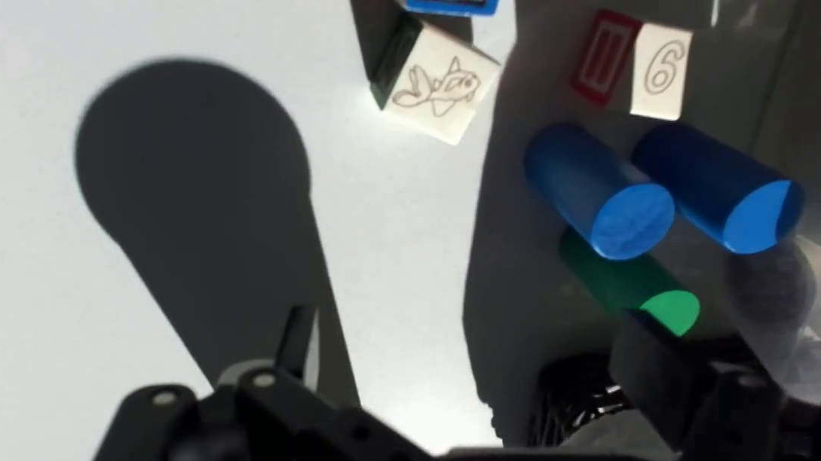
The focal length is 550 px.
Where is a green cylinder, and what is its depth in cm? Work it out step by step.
Location: (621, 279)
Endpoints: (565, 263), (699, 307)
Apparent span = sqrt((699 - 565)^2 + (307 - 263)^2) = 141 px
Real span ≈ 5.7 cm
Depth = focal length * real span / apparent span = 550 * 5.7 / 141 = 22.2 cm
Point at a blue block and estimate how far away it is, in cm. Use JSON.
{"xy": [595, 188], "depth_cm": 18.7}
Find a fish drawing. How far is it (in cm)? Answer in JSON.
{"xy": [444, 87], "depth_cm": 18.1}
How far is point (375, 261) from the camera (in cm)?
25.1
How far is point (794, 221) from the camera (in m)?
0.193
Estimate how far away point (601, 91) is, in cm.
19.6
